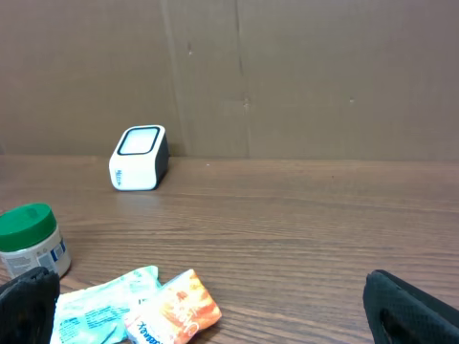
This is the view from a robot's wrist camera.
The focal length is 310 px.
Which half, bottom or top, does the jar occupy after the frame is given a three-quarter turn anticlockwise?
top

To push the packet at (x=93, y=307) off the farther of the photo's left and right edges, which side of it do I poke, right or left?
left

